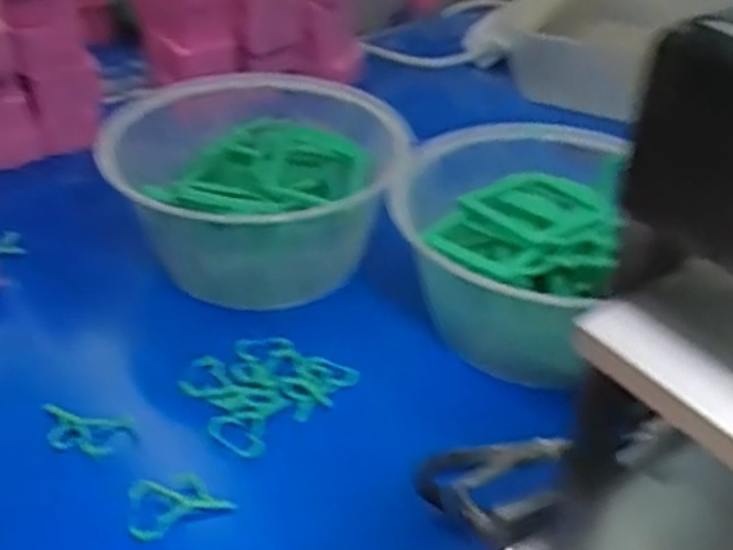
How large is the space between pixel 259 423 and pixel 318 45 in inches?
14.18

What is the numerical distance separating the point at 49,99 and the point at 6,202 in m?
0.078

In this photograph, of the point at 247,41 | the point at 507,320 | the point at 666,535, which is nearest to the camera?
the point at 666,535

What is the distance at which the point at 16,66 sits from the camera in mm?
558

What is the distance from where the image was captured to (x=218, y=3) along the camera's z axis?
60.4cm

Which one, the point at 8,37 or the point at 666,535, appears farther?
the point at 8,37

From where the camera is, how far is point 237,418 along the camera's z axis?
1.366ft

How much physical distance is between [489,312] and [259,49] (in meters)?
0.334

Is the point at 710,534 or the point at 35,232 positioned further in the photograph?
the point at 35,232

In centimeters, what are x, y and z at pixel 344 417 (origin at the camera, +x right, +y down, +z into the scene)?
(-1.1, 7.0, 43.3)

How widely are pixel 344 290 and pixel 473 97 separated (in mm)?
333

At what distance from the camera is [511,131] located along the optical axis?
511 mm

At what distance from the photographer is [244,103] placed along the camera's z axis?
556mm

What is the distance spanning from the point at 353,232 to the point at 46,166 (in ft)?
0.772

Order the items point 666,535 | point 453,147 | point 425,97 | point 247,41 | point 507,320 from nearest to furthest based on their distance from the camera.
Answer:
point 666,535 < point 507,320 < point 453,147 < point 247,41 < point 425,97

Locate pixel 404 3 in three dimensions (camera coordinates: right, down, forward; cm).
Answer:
(3.6, -25.8, 83.9)

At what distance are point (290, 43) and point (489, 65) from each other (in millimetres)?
176

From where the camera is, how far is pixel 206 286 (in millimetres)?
488

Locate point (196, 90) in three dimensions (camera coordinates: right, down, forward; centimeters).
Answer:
(-10.4, -11.2, 54.2)

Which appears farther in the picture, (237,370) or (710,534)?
(237,370)

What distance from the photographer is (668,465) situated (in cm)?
20.3

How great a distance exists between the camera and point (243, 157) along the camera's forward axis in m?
0.493

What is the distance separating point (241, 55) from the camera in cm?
65.2
